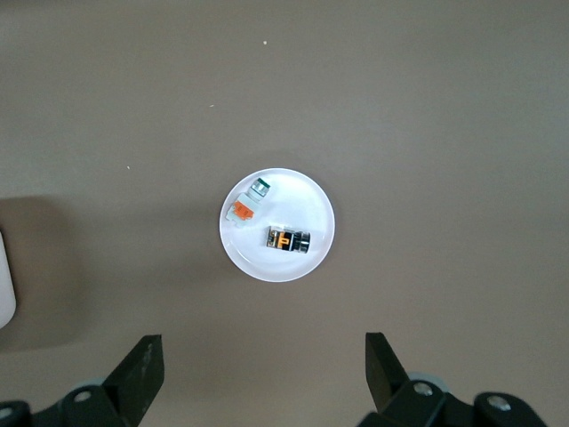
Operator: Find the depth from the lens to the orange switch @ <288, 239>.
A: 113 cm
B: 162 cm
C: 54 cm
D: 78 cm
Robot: C
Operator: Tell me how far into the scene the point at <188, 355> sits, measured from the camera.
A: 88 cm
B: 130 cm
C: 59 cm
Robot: C
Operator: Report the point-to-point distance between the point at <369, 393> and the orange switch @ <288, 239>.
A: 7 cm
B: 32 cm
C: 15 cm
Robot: B
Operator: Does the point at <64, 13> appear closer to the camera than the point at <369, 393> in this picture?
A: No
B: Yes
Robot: B
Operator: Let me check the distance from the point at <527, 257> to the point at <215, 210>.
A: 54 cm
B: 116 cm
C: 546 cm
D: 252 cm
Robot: A
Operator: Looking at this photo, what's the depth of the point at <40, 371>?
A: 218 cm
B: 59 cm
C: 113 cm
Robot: B
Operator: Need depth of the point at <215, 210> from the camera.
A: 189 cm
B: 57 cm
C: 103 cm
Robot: B
